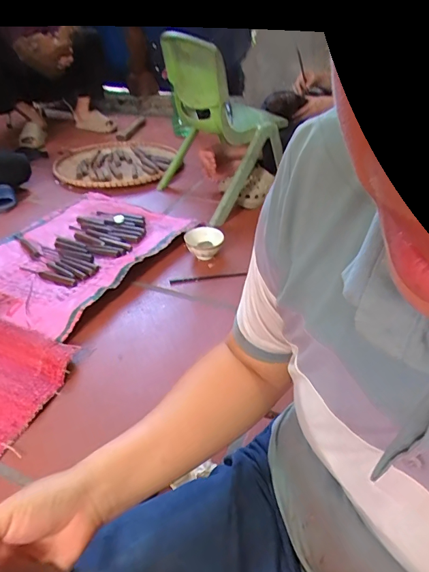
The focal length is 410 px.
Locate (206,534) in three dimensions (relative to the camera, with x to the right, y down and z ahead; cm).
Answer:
(-0.7, 23.3, 38.5)

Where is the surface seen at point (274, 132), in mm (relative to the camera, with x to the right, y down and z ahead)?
(177, -456, 1222)

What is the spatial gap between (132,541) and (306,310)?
0.887ft

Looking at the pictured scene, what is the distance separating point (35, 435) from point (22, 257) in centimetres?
56.8

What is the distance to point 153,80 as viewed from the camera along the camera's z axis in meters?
2.105

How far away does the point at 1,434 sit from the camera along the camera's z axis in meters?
0.706

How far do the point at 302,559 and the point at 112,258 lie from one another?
0.868m

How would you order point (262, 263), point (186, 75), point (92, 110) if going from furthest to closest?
point (92, 110)
point (186, 75)
point (262, 263)

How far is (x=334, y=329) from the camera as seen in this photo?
0.265 metres

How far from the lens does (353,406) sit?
258mm

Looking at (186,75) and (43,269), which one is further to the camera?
(186,75)

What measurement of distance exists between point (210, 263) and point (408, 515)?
87.9 centimetres

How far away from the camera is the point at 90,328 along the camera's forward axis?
90.1 centimetres

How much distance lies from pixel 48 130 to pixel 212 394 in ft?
6.143

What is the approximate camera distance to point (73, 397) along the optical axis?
0.770m

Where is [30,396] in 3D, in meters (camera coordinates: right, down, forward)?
(-0.338, 0.203, 0.756)

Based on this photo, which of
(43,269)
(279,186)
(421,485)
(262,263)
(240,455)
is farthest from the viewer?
(43,269)

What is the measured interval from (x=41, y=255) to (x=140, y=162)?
67.2 centimetres

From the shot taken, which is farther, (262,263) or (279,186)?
(262,263)

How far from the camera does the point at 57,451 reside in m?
0.705

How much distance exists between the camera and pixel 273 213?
0.992 ft

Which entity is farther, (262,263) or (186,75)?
(186,75)

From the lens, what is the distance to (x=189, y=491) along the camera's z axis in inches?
16.74
